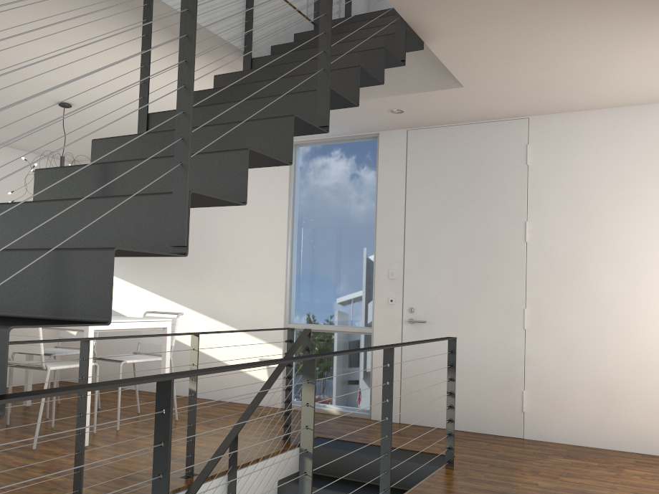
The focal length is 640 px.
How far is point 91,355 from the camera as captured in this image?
3.67 meters

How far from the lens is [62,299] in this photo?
1455mm

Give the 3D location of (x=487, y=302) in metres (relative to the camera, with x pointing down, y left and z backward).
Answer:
(0.39, -1.11, -4.42)

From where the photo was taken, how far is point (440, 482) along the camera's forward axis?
3.13 metres

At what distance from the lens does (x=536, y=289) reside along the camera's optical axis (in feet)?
14.1

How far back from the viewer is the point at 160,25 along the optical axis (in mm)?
3127

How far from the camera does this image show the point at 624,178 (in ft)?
13.4

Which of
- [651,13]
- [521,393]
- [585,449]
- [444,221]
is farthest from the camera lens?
[444,221]

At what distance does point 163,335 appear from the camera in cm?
294

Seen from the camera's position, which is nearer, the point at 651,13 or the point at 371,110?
the point at 651,13

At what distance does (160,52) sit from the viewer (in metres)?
3.47

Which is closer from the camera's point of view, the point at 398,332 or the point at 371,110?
the point at 371,110

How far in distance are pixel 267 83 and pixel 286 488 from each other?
228 centimetres

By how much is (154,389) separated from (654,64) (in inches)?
183

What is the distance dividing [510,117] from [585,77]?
0.86 meters

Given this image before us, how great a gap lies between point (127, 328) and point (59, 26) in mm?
1761

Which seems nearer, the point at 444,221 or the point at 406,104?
the point at 406,104

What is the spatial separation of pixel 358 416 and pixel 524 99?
257cm

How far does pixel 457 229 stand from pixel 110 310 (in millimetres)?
3490

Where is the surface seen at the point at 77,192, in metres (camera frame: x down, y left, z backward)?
(-0.18, 0.86, -2.17)

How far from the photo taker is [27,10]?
118 inches

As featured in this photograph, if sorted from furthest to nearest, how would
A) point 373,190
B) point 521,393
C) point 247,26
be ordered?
point 373,190, point 521,393, point 247,26

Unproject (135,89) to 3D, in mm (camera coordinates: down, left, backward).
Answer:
(-1007, 1247, -4121)
